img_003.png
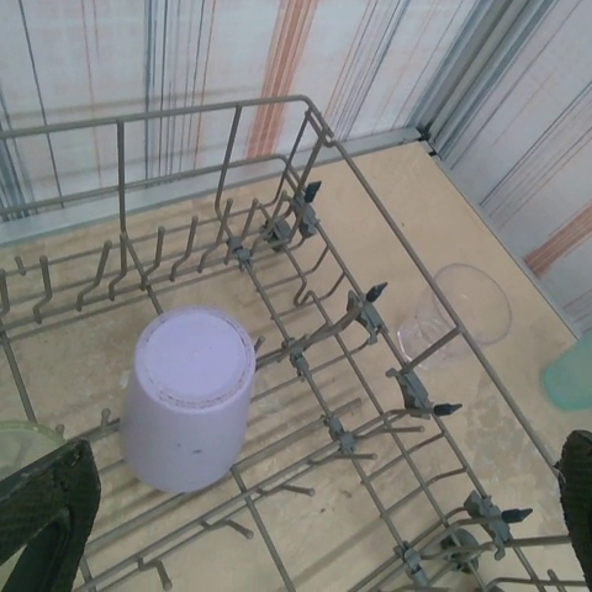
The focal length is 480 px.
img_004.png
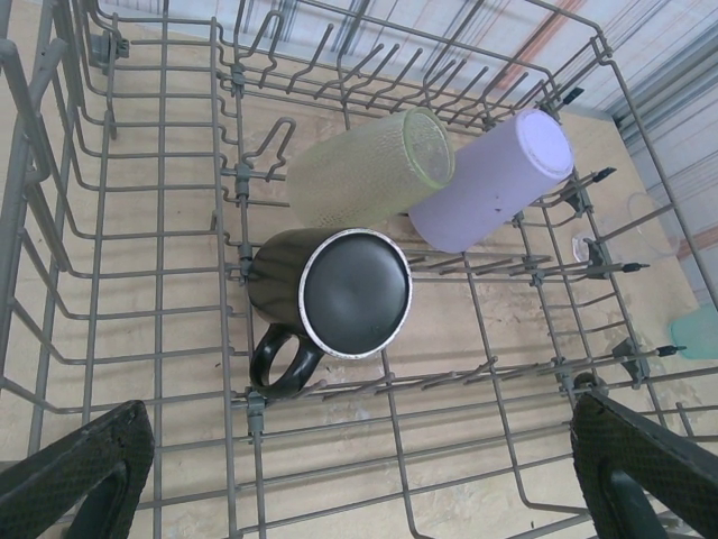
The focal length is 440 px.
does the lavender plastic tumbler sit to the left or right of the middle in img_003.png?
left

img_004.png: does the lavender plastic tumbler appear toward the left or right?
right

